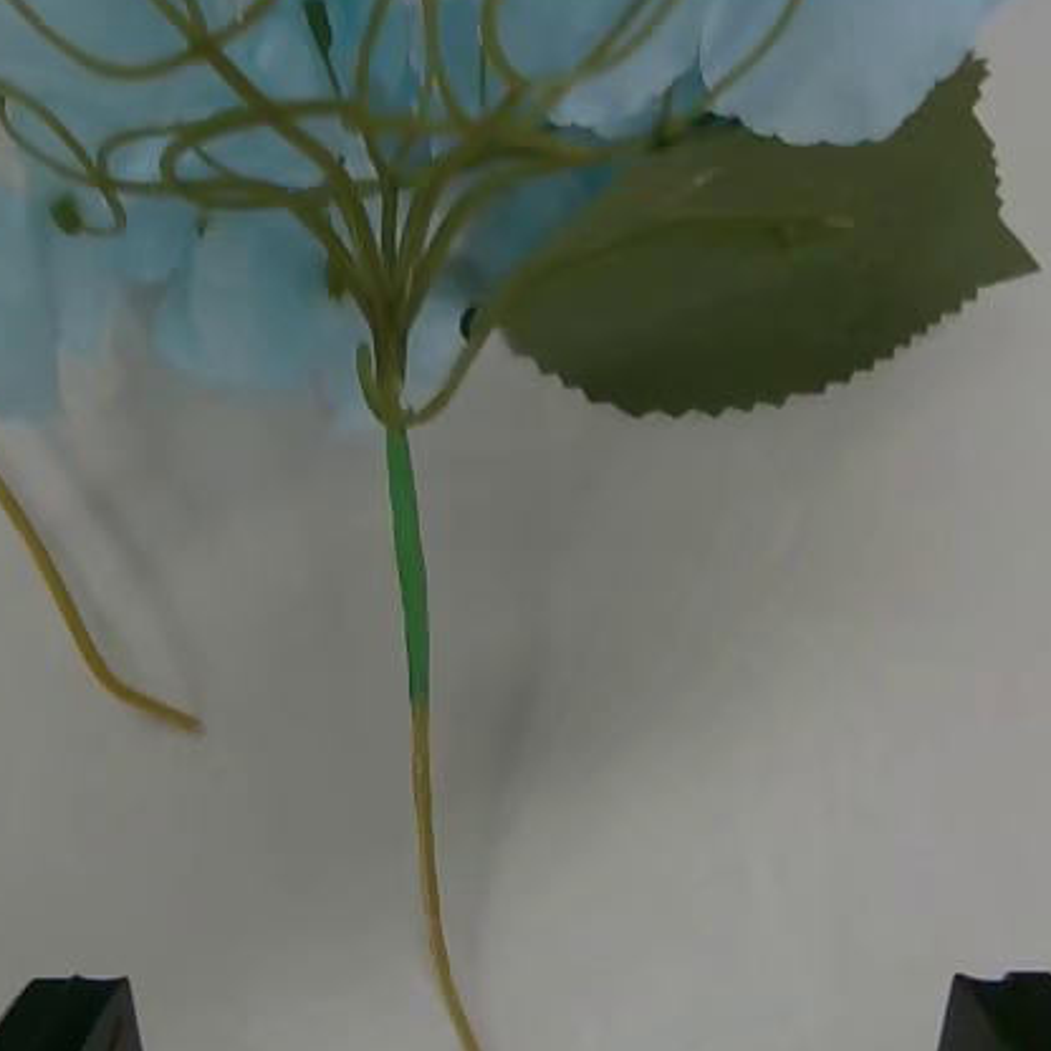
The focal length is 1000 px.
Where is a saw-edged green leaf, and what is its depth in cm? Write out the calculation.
Pixel: (759, 271)
Edge pixels: (502, 329), (997, 195)
Apparent size = √((997 - 502)² + (329 - 195)²) = 513 px
Actual size ≈ 9.7 cm
Depth = focal length × actual size / apparent size = 1000 × 9.7 / 513 = 18.9 cm
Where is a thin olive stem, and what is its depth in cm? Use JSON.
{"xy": [415, 713], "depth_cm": 19.3}
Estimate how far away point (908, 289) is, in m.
0.19
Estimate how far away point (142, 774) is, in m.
0.20
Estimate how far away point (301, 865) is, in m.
0.19
